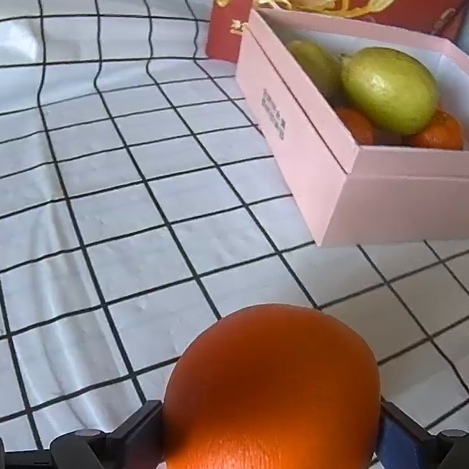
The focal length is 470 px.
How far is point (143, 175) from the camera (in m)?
0.27
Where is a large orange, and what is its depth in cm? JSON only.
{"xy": [271, 399], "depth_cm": 11.5}
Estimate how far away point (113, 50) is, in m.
0.32
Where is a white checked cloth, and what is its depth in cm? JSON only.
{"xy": [19, 189], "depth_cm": 24.3}
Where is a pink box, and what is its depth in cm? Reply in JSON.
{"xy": [355, 194], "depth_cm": 23.0}
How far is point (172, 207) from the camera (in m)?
0.26
